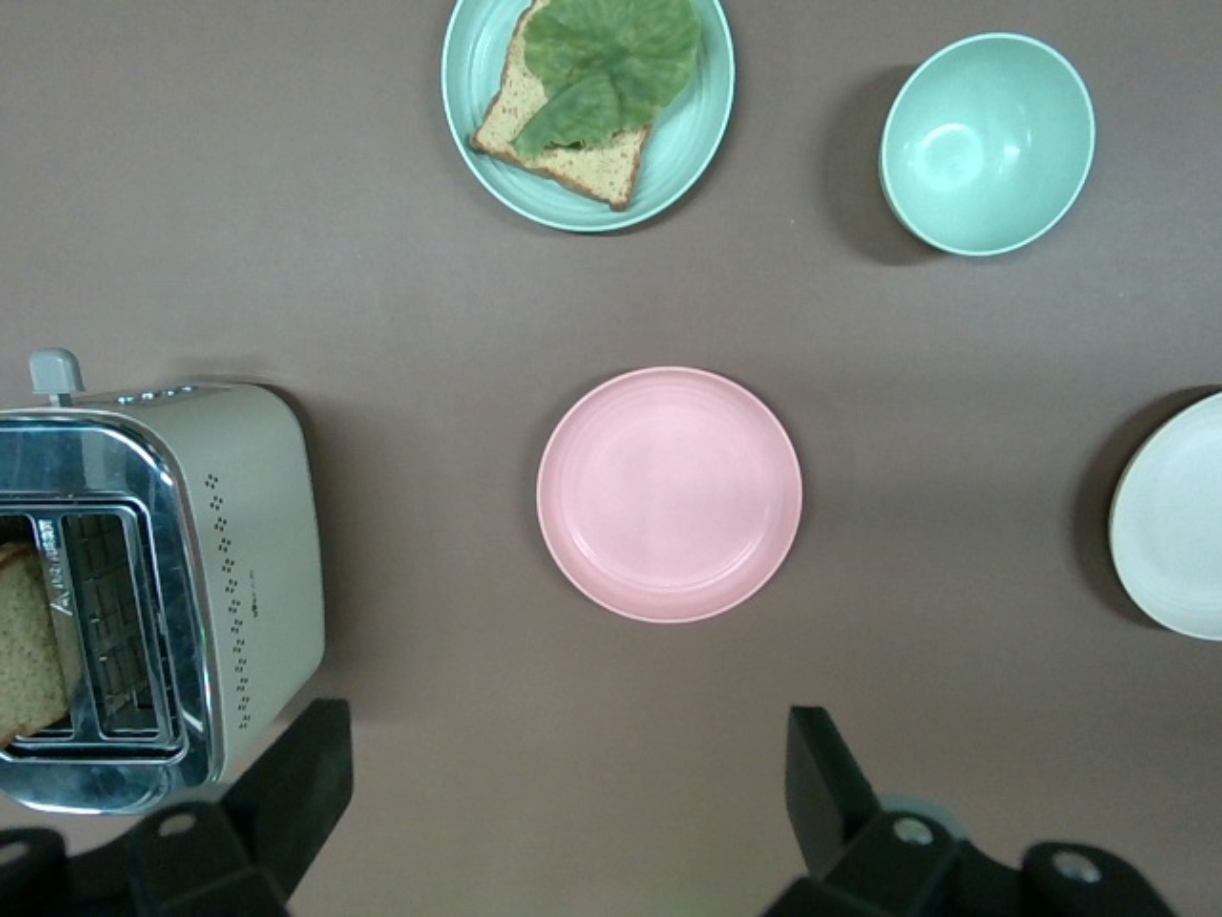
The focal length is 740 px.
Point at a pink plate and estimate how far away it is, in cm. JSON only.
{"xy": [671, 491], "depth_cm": 57.7}
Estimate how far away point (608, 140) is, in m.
0.50
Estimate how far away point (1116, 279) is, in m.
0.54
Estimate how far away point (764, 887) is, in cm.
64.8
